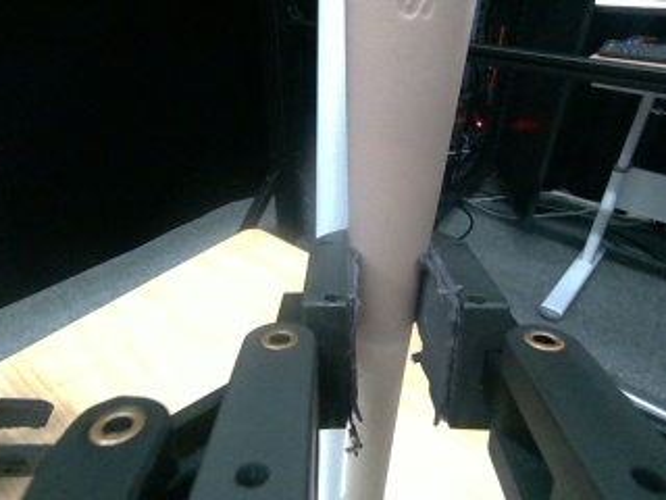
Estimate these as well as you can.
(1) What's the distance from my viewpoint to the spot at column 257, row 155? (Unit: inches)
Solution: 79.4 in
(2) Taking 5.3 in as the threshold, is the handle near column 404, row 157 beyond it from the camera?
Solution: nope
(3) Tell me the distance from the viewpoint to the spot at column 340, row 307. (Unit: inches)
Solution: 2.9 in
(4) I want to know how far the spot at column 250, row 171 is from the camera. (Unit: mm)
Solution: 2027 mm
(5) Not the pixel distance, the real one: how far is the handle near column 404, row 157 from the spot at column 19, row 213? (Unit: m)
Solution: 1.574 m
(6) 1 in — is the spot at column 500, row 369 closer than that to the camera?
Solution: nope
